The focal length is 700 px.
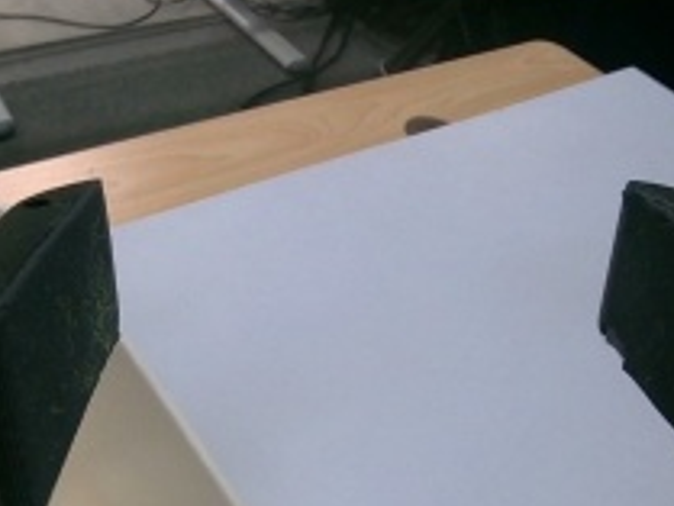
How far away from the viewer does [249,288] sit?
15.51 inches

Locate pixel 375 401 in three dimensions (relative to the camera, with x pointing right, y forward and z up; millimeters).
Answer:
(19, 352, -75)

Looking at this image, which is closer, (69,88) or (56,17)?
(69,88)

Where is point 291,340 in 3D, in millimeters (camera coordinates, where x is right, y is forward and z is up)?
(-24, 372, -47)

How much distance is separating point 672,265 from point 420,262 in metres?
0.34

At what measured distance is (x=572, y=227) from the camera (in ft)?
1.62

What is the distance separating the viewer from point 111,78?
1775 millimetres

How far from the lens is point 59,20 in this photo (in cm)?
193.5

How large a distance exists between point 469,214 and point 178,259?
0.20 metres

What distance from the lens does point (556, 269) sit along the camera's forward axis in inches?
18.05

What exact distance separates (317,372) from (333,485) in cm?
6.4

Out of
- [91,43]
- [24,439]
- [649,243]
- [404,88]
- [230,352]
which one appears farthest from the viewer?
[91,43]

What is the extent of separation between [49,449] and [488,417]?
0.997 feet

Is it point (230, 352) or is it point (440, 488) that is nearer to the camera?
point (440, 488)

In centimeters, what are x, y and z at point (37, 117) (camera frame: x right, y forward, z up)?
(-69.0, 159.9, 31.0)

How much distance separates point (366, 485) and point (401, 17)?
71.94 inches

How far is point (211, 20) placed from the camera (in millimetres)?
2091

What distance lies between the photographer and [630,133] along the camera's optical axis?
0.61 m

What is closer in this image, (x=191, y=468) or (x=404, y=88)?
(x=191, y=468)

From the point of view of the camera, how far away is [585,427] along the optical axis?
1.205 ft

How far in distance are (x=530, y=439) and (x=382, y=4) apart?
5.968 ft

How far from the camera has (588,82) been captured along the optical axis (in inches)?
26.25

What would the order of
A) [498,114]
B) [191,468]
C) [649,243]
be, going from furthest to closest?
[498,114] > [191,468] > [649,243]
